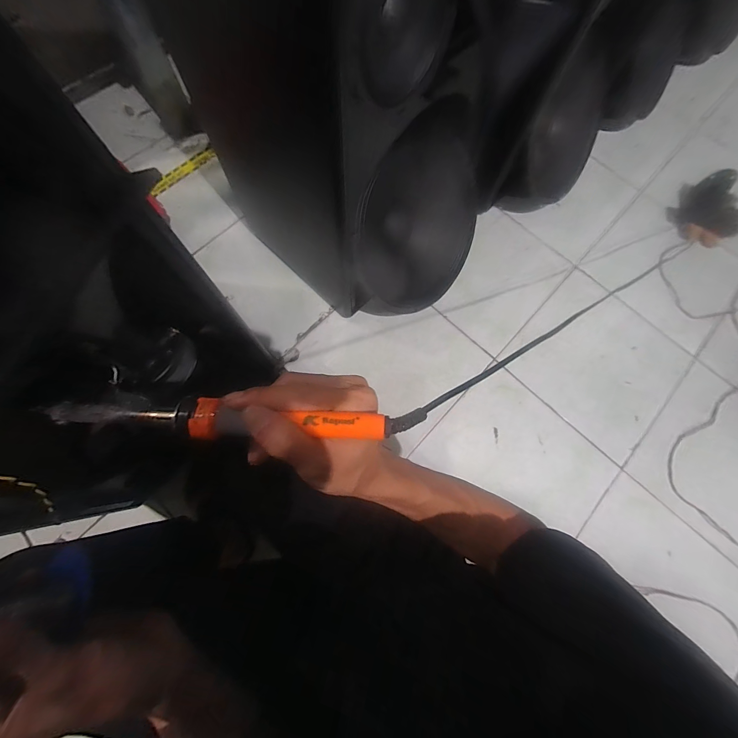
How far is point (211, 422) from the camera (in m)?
0.188
